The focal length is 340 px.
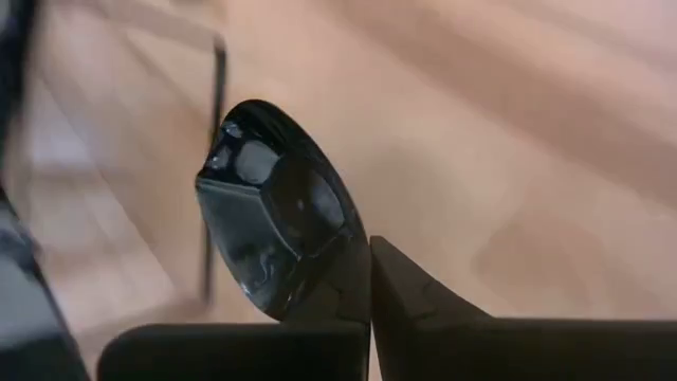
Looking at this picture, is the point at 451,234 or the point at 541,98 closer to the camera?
the point at 541,98

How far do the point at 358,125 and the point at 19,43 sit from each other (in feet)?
1.692

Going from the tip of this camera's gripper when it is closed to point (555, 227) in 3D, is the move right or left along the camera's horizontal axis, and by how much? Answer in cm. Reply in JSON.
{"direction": "right", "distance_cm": 8.7}

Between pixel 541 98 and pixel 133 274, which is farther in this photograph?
pixel 133 274

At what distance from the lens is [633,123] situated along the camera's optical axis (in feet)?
0.450

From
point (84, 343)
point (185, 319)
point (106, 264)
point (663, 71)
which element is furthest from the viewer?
point (84, 343)

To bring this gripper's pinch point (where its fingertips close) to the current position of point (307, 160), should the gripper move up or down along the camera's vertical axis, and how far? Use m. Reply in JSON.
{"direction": "up", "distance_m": 0.030}

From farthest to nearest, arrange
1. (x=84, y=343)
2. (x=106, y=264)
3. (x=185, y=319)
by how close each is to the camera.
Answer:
(x=84, y=343) > (x=106, y=264) > (x=185, y=319)

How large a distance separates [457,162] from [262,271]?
0.109 m

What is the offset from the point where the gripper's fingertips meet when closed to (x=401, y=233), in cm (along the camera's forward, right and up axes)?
(7.9, 2.5, -0.4)

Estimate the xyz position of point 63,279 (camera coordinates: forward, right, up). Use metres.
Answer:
(0.413, -0.331, -0.106)

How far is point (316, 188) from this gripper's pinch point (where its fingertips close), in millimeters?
27

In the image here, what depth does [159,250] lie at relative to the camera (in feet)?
1.003

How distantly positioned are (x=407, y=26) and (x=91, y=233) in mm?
385

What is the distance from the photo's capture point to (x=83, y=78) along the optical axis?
0.381 m

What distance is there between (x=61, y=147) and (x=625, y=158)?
526 mm

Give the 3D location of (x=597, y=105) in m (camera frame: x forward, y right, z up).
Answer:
(0.143, 0.110, 0.037)

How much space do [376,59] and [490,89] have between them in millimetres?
65

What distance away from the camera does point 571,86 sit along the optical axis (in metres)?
0.148

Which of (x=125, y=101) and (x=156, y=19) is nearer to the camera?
(x=156, y=19)

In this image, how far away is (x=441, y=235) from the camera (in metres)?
0.177

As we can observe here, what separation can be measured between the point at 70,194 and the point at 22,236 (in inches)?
6.40

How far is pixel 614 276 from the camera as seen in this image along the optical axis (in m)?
0.141

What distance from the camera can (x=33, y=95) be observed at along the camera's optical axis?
456mm

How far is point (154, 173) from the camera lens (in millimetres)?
308

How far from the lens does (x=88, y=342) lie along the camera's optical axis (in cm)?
38.0

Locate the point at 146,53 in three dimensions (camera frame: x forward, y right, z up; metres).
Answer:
(0.315, -0.175, 0.129)
